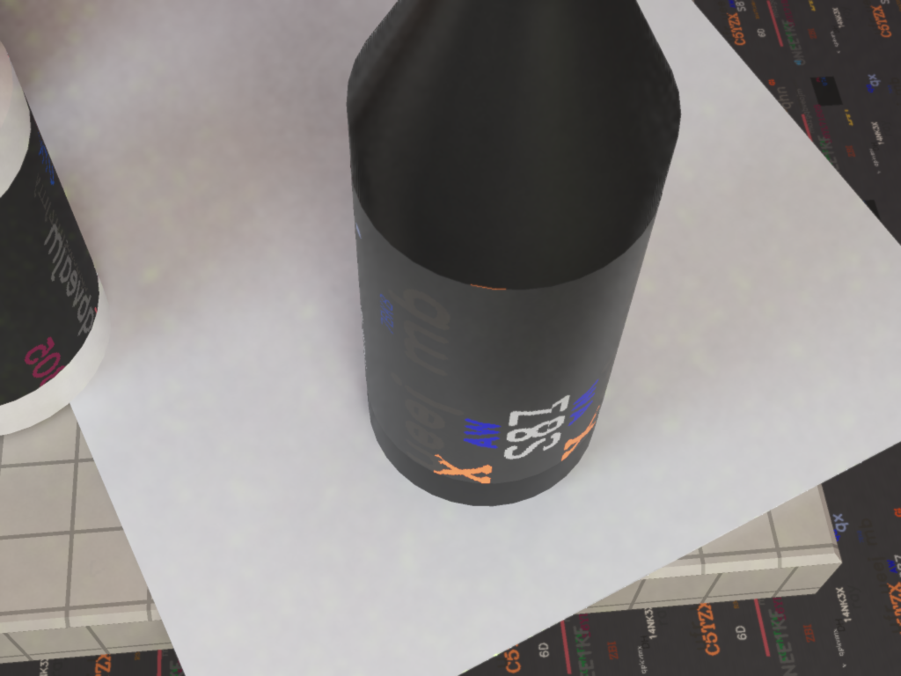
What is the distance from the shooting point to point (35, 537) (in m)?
0.312

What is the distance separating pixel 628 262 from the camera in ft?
0.785

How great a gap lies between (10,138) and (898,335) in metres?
0.239

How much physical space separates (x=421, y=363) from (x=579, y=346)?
3.4 cm

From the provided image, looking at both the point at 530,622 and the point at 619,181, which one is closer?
the point at 619,181

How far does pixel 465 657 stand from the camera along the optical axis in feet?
0.978

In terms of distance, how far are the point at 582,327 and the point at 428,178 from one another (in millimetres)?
54

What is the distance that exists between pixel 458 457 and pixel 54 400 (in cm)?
11.1

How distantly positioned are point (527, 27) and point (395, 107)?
0.098 feet

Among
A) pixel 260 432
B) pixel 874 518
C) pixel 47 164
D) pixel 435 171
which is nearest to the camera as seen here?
pixel 435 171

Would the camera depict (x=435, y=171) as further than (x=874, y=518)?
No

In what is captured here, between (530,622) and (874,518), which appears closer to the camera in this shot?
(530,622)

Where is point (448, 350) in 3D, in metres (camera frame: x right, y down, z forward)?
(0.000, 0.003, 0.252)

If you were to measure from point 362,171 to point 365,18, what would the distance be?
19.3 cm

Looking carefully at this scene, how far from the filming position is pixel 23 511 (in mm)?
316

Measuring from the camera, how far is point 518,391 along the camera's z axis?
0.863ft

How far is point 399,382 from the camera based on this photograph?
0.277 metres

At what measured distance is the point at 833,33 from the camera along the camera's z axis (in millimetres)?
1385

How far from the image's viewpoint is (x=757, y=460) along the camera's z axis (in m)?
0.326

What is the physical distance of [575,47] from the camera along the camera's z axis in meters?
0.196

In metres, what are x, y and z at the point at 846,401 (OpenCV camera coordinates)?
(0.108, 0.017, 0.336)

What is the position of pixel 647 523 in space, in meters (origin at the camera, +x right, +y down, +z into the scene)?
(0.051, 0.048, 0.317)

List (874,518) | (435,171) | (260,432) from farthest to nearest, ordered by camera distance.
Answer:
(874,518) > (260,432) > (435,171)
